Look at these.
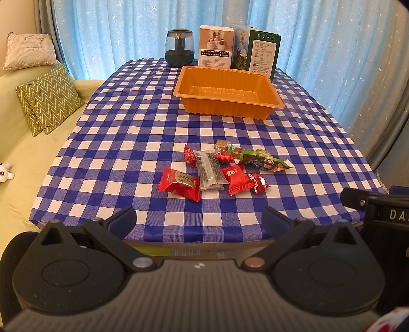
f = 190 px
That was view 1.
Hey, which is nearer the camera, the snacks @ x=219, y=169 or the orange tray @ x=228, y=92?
The snacks.
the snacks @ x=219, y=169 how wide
4.0 cm.
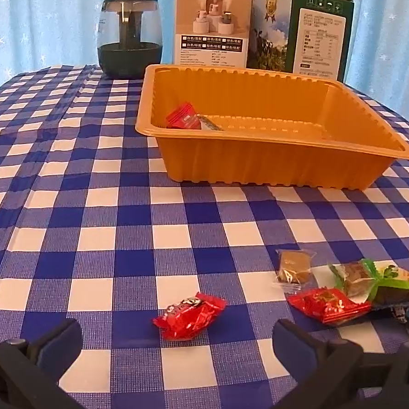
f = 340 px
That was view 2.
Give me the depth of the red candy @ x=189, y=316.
18.5 cm.
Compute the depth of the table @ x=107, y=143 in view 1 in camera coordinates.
39.3 cm.
